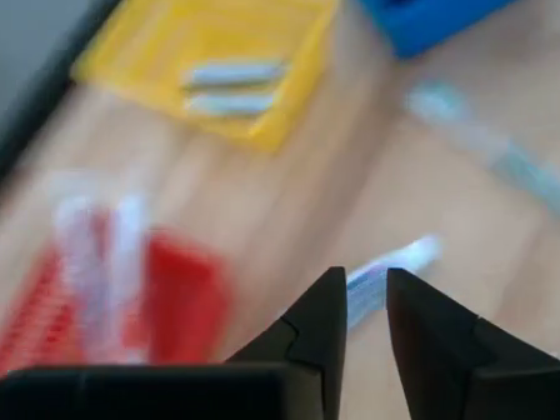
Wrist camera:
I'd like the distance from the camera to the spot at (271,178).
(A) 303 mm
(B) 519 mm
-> A
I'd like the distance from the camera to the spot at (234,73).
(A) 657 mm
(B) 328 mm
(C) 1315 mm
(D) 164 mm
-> B
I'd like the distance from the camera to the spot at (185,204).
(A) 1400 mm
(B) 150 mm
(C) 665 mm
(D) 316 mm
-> D
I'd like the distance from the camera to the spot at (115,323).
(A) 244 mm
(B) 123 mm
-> A
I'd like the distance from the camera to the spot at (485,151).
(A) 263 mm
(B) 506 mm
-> A
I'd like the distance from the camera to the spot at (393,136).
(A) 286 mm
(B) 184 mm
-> A
